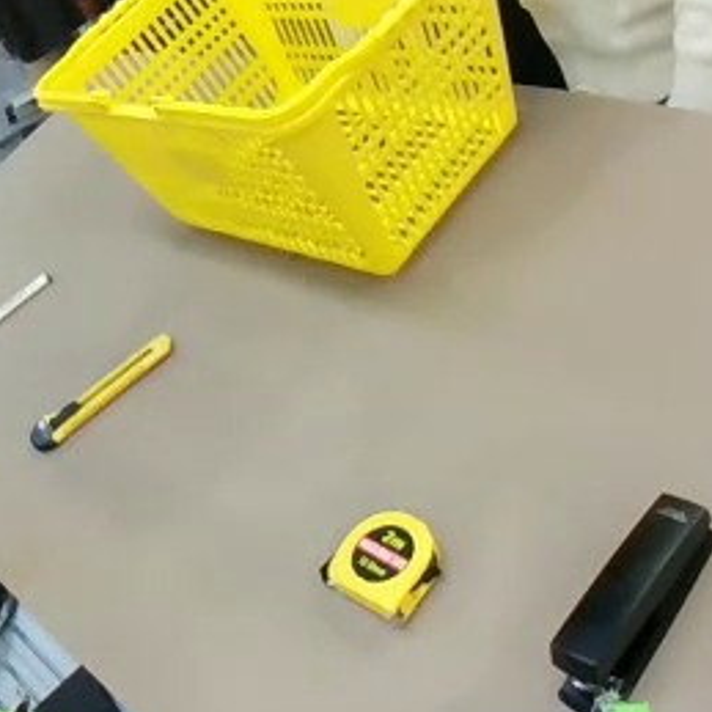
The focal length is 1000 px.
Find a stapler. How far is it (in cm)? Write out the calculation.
Position in the image: (633, 589)
Opposite edges: (566, 703), (697, 506)
Apparent size = sqrt((697 - 566)^2 + (703 - 506)^2) = 237 px
Actual size: about 12.0 cm
Depth = focal length * actual size / apparent size = 1000 * 12.0 / 237 = 50.6 cm
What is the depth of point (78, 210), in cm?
105.1
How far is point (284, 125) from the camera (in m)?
0.594
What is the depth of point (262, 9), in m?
0.901
